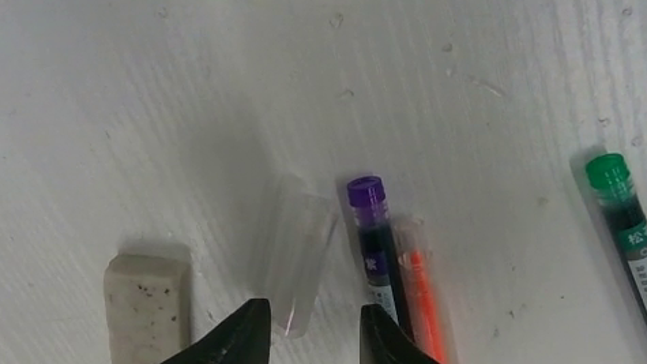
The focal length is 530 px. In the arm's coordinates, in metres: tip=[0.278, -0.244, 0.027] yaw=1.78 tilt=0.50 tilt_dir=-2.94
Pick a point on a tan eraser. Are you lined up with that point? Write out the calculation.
Tan eraser: pixel (149, 312)
Going straight down, the gripper lands at: (313, 302)
Gap right in the image ≈ -0.044 m
Gap up in the image ≈ 0.002 m
Image right, in the arm's axes = (cos(yaw), sin(yaw)) = (cos(1.78), sin(1.78)) = (-0.208, 0.978)
Image up, in the arm's axes = (-sin(yaw), cos(yaw)) = (-0.978, -0.208)
Move = gap right × image right + gap up × image up = -0.044 × (-0.208, 0.978) + 0.002 × (-0.978, -0.208) = (0.007, -0.043) m
New position = tip + move = (0.278, -0.244) + (0.007, -0.043) = (0.285, -0.287) m
Length of the move = √(0.007² + (-0.043)²) = 0.044 m
Lined up (within 0.02 m)? 0.044 ≥ 0.02, so no
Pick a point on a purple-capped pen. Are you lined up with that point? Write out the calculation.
Purple-capped pen: pixel (377, 251)
Going straight down, the gripper lands at: (313, 302)
Gap right in the image ≈ 0.018 m
Gap up in the image ≈ 0.019 m
Image right, in the arm's axes = (cos(yaw), sin(yaw)) = (cos(1.78), sin(1.78)) = (-0.208, 0.978)
Image up, in the arm's axes = (-sin(yaw), cos(yaw)) = (-0.978, -0.208)
Move = gap right × image right + gap up × image up = 0.018 × (-0.208, 0.978) + 0.019 × (-0.978, -0.208) = (-0.022, 0.014) m
New position = tip + move = (0.278, -0.244) + (-0.022, 0.014) = (0.256, -0.230) m
Length of the move = √((-0.022)² + 0.014²) = 0.026 m
Lined up (within 0.02 m)? 0.026 ≥ 0.02, so no
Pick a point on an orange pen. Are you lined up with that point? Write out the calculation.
Orange pen: pixel (422, 306)
Going straight down, the gripper lands at: (313, 302)
Gap right in the image ≈ 0.031 m
Gap up in the image ≈ 0.002 m
Image right, in the arm's axes = (cos(yaw), sin(yaw)) = (cos(1.78), sin(1.78)) = (-0.208, 0.978)
Image up, in the arm's axes = (-sin(yaw), cos(yaw)) = (-0.978, -0.208)
Move = gap right × image right + gap up × image up = 0.031 × (-0.208, 0.978) + 0.002 × (-0.978, -0.208) = (-0.008, 0.030) m
New position = tip + move = (0.278, -0.244) + (-0.008, 0.030) = (0.270, -0.214) m
Length of the move = √((-0.008)² + 0.030²) = 0.031 m
Lined up (within 0.02 m)? 0.031 ≥ 0.02, so no
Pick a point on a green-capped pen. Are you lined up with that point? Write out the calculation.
Green-capped pen: pixel (644, 274)
Going straight down, the gripper lands at: (313, 302)
Gap right in the image ≈ 0.091 m
Gap up in the image ≈ 0.012 m
Image right, in the arm's axes = (cos(yaw), sin(yaw)) = (cos(1.78), sin(1.78)) = (-0.208, 0.978)
Image up, in the arm's axes = (-sin(yaw), cos(yaw)) = (-0.978, -0.208)
Move = gap right × image right + gap up × image up = 0.091 × (-0.208, 0.978) + 0.012 × (-0.978, -0.208) = (-0.031, 0.087) m
New position = tip + move = (0.278, -0.244) + (-0.031, 0.087) = (0.247, -0.157) m
Length of the move = √((-0.031)² + 0.087²) = 0.092 m
Lined up (within 0.02 m)? 0.092 ≥ 0.02, so no
